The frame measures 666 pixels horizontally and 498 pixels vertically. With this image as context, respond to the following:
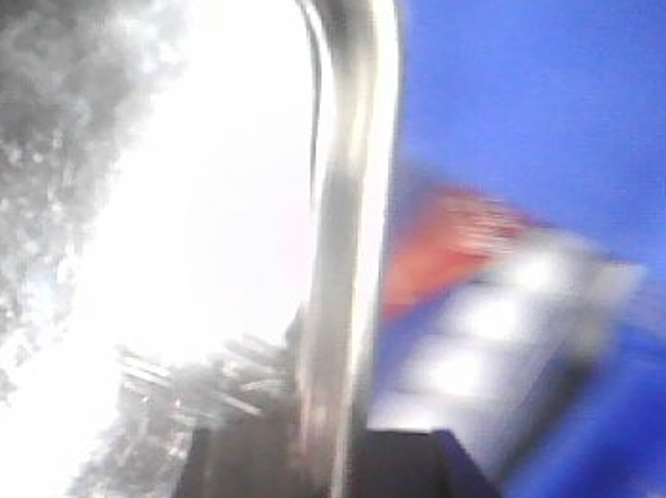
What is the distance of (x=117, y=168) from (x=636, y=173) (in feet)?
0.887

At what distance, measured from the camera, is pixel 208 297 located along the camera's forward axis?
0.477 feet

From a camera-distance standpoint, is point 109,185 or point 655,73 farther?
point 655,73

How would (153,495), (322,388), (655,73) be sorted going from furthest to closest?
(655,73)
(153,495)
(322,388)

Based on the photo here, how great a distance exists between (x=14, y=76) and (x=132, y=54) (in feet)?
0.057

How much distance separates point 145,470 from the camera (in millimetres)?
154

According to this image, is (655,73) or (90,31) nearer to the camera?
(90,31)

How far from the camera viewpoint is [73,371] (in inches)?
5.76

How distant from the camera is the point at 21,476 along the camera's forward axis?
0.152 m

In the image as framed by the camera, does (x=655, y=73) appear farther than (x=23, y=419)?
Yes

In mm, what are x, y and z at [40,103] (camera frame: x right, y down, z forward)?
(-43, -21, 137)

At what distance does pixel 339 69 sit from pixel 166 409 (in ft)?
0.199

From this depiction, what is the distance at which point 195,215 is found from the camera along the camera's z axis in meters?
0.144

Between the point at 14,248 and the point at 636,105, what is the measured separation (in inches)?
10.61

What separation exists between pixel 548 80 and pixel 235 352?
25.6cm

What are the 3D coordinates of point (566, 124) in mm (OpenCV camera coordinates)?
(92, -50, 376)

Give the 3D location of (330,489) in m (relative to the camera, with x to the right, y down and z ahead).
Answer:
(0.000, 0.026, 0.103)

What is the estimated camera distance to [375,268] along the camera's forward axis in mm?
122

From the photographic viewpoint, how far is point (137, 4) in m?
0.137

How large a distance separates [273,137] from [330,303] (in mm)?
30

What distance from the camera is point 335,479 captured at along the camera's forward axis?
0.104 m

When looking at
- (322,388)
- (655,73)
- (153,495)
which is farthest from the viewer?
(655,73)

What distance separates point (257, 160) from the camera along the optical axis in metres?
0.141
